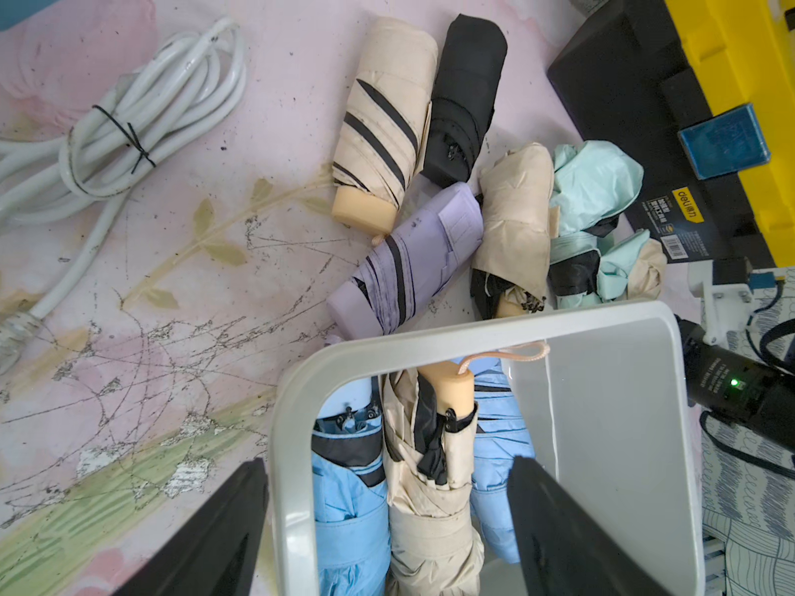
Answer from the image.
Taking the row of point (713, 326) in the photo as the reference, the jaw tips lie below it.
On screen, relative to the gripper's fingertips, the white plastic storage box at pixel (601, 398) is higher.
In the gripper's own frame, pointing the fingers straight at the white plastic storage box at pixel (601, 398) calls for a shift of 18.5 cm to the right and 12.1 cm down.
